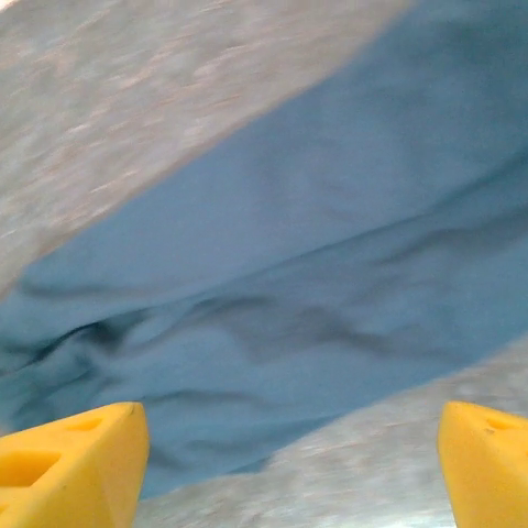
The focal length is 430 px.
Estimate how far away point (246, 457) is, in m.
0.278
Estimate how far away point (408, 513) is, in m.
0.250
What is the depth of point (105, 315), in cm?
31.1
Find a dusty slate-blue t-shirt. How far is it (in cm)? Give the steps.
Location: (433, 200)
Edges: (263, 117), (413, 385)
Size in the image = sqrt((413 - 263)^2 + (385 - 117)^2) = 307 px
Actual size ≈ 19.9 cm
Depth = focal length * actual size / size in the image = 430 * 19.9 / 307 = 27.9 cm
